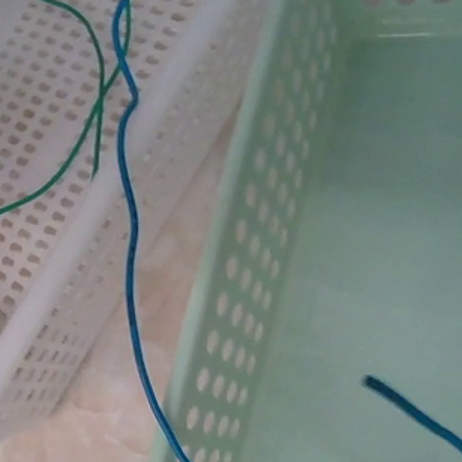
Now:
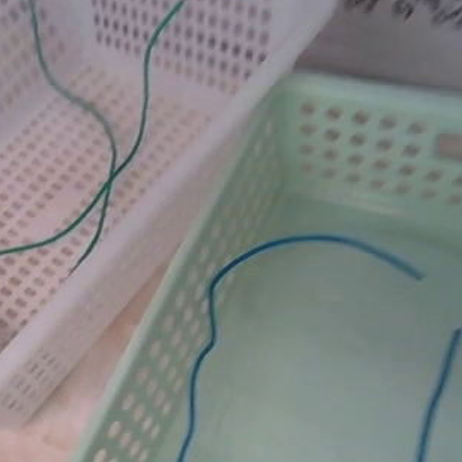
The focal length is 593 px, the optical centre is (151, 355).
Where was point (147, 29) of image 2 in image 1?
out of view
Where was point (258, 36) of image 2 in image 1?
out of view
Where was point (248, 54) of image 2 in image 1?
out of view
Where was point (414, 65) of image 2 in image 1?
out of view
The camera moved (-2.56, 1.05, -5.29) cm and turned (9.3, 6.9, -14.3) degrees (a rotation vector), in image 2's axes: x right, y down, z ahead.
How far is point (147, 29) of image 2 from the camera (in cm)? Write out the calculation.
Match in image 1: out of view, so can't triangulate
Depth: about 43.8 cm
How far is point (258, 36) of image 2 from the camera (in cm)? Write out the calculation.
Match in image 1: out of view, so can't triangulate
Depth: about 37.0 cm
